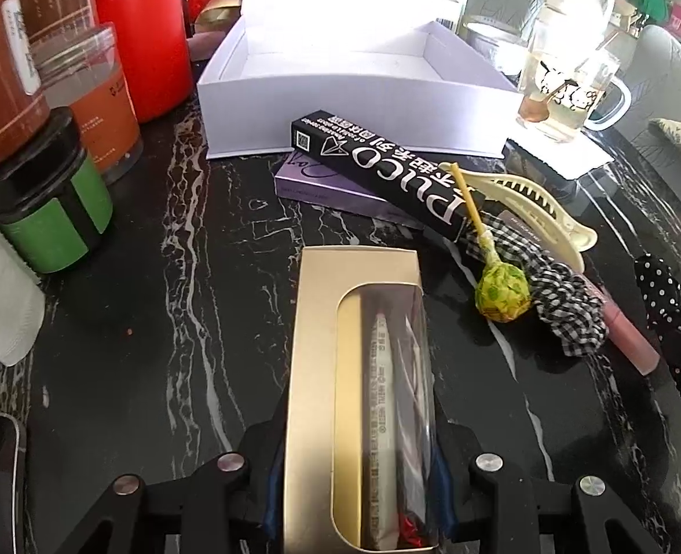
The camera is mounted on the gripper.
* **closer to camera (pixel (x=424, y=327) vs pixel (x=237, y=425)):** pixel (x=424, y=327)
* **pixel (x=209, y=250) distance to camera:** 18 cm
* **pixel (x=247, y=28) z-depth:** 32 cm
* **pixel (x=372, y=469) z-depth:** 7 cm
* **pixel (x=263, y=86) observed depth:** 19 cm
* **pixel (x=311, y=124) z distance from camera:** 20 cm
* **Euclidean pixel (x=372, y=469)–pixel (x=247, y=28):** 43 cm
